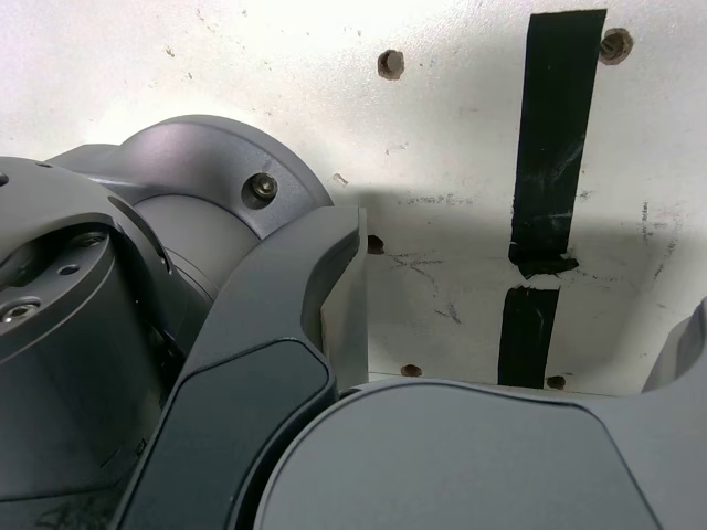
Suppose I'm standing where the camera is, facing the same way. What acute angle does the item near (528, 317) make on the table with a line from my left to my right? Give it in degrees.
84

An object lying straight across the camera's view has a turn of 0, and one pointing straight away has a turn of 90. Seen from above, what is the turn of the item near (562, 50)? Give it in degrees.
81

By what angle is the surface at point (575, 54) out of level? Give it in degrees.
0

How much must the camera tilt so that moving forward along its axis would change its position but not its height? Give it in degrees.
55

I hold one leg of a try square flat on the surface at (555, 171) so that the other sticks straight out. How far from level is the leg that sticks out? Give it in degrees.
90

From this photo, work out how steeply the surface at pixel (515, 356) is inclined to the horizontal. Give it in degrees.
1

